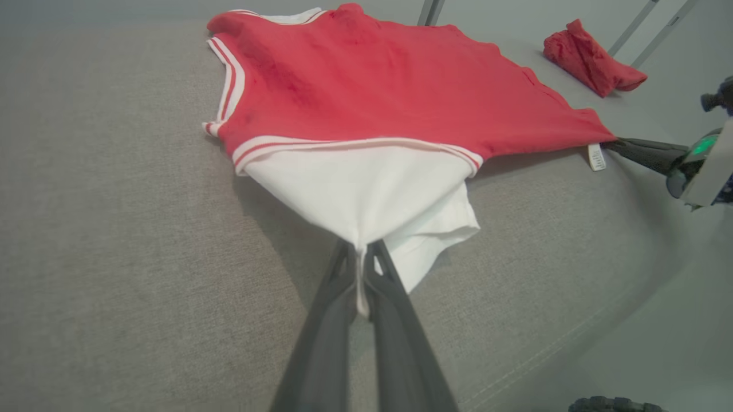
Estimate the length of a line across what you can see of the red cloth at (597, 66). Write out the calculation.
True span ≈ 15.3 cm
Edge pixels: (556, 32), (625, 90)
Apparent span = √((625 − 556)² + (90 − 32)²) = 90 px
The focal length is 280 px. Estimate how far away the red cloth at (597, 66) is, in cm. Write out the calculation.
Depth = focal length × true span ÷ apparent span = 280 × 15.3 ÷ 90 = 47.6 cm
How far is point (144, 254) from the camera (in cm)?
14.8
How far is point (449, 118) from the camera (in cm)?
26.7
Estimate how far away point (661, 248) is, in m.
0.27
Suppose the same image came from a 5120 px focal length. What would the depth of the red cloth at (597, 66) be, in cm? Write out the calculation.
Depth = focal length × true span ÷ apparent span = 5120 × 15.3 ÷ 90 = 870.4 cm
